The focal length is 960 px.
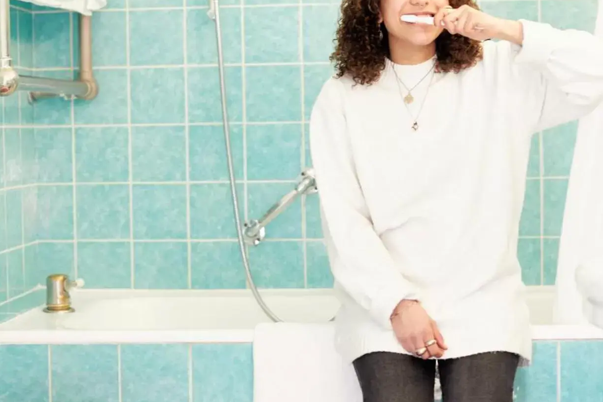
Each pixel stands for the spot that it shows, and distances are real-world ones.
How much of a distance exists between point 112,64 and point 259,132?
1.54 ft

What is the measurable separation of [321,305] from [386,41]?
95 cm

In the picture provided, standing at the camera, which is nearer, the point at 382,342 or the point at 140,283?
the point at 382,342

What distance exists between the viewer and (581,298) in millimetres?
2096

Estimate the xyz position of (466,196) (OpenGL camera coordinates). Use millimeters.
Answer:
(307, 9, -1832)

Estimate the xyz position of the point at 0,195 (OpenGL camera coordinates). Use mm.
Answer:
(-800, 15, -2513)

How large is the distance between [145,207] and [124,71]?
1.32 ft

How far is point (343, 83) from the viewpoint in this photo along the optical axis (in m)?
1.93

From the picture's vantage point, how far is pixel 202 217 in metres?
2.78

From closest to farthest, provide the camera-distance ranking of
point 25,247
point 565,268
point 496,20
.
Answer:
1. point 496,20
2. point 565,268
3. point 25,247

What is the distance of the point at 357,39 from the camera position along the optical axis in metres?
1.93

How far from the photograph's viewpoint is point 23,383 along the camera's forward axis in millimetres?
2120

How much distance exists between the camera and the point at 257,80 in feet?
8.98

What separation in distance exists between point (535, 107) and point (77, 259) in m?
1.49

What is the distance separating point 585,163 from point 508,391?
1.87 ft

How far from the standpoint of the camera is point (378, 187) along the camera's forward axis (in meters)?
1.87

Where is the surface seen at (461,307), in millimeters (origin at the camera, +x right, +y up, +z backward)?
(290, -193, -1792)

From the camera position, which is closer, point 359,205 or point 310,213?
point 359,205

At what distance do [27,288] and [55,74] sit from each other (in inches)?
24.7

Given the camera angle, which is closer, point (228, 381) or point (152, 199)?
point (228, 381)

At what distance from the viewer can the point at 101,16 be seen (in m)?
2.75

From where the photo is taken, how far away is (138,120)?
9.06 ft

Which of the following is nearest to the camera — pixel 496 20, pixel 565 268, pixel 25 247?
pixel 496 20
